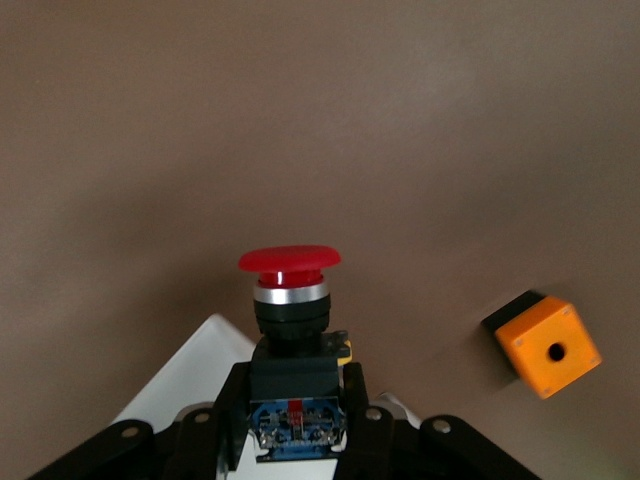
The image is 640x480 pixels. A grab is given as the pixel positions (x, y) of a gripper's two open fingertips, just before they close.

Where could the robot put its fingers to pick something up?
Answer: [[491, 344], [553, 291]]

